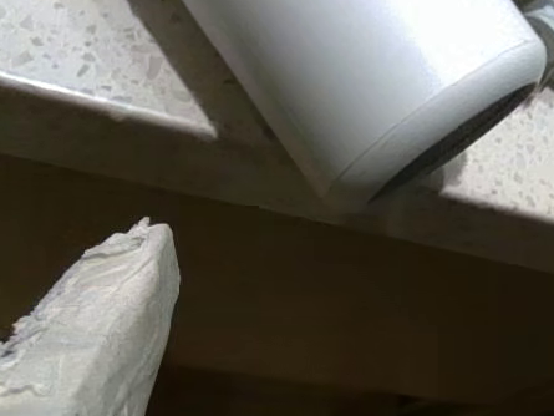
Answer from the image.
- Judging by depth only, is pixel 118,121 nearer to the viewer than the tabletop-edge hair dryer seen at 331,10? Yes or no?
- No.
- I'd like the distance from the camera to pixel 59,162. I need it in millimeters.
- Approximately 249 mm.
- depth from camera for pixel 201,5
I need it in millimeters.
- Roughly 209 mm.
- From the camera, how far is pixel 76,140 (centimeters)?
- Its depth is about 23.7 cm.
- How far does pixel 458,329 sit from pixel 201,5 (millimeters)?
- Best guess: 270 mm.
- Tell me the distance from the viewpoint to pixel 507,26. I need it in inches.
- 7.4 in from the camera.
